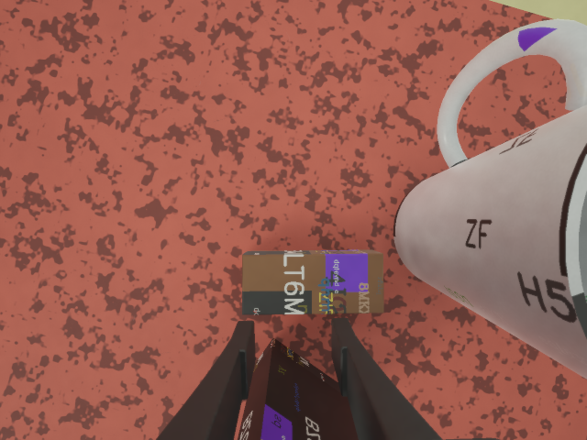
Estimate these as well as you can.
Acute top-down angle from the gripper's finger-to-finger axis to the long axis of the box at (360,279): 1°
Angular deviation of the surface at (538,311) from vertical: 4°
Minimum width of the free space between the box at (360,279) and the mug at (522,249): 1.5 cm
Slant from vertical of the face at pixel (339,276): 90°
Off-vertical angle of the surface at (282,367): 0°
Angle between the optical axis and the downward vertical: 1°
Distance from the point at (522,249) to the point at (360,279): 9.5 cm
